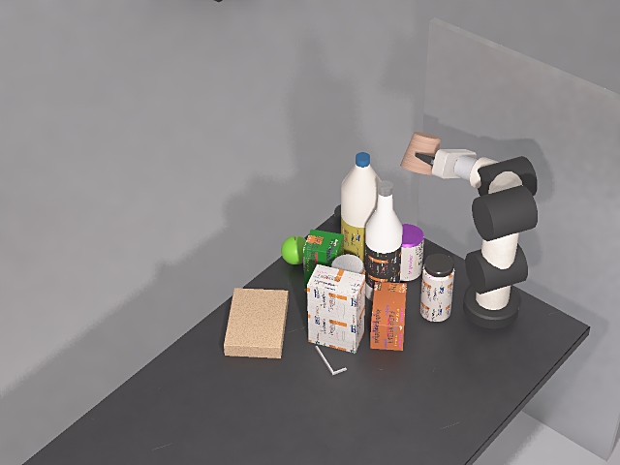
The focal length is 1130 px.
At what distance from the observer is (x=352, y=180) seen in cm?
233.9

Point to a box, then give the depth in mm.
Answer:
[256, 323], 2361 mm

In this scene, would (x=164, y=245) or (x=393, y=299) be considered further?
(x=164, y=245)

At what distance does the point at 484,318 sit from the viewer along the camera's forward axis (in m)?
2.36

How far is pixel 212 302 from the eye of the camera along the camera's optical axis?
3529 mm

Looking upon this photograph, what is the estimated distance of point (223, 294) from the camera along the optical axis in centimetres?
355.6

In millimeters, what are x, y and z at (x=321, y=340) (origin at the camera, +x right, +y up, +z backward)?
(23, -223, -2348)

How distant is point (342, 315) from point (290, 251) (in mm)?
276

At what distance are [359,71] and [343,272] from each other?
2286mm

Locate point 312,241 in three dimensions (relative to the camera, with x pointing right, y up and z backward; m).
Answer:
(0.005, -0.019, -2.398)

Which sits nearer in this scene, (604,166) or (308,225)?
(604,166)

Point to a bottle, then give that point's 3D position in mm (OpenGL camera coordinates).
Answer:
(383, 242), at (150, -21, -2321)

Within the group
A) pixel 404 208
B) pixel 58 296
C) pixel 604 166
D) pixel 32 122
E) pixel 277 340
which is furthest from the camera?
pixel 32 122

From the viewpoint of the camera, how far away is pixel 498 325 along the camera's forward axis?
2371mm

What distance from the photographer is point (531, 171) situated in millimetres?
2370

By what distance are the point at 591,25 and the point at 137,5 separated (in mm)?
1901

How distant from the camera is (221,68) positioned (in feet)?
14.67

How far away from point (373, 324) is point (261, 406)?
0.28 metres

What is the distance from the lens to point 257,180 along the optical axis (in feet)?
12.99
